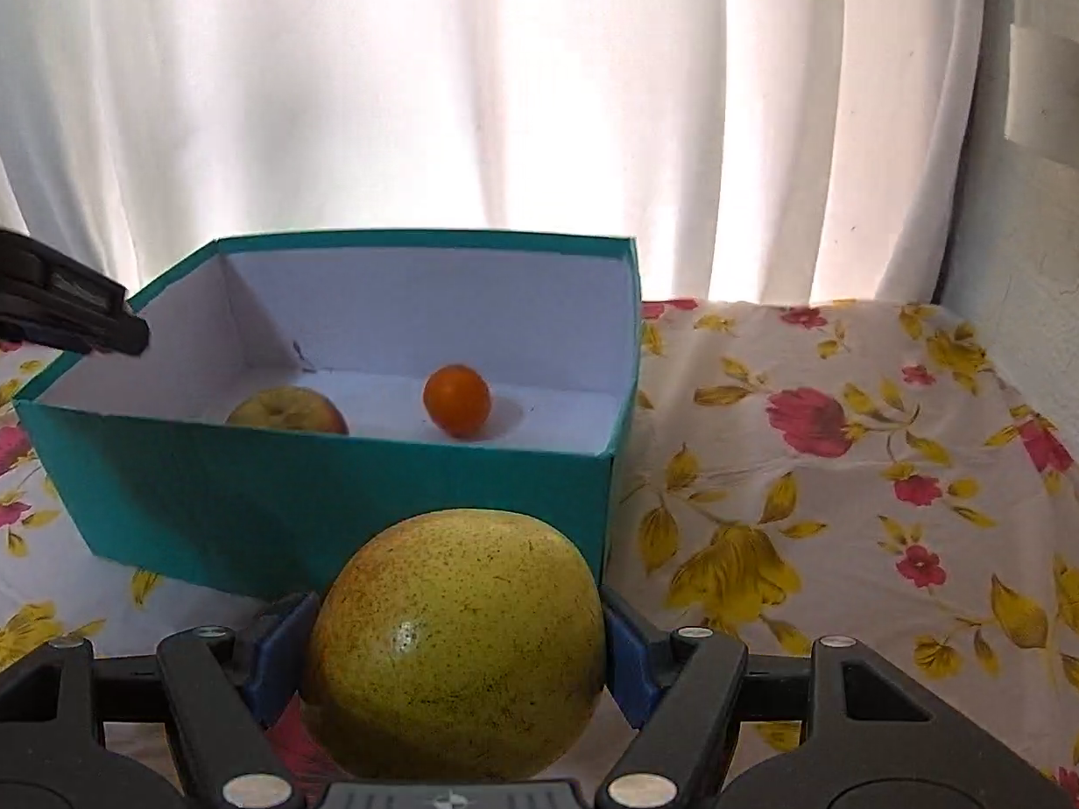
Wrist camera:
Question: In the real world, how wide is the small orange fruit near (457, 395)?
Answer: 41 millimeters

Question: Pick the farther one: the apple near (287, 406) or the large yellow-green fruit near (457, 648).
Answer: the apple

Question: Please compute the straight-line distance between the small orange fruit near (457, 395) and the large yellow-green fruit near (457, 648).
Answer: 286 millimeters

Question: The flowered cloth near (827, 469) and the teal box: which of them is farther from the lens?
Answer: the teal box

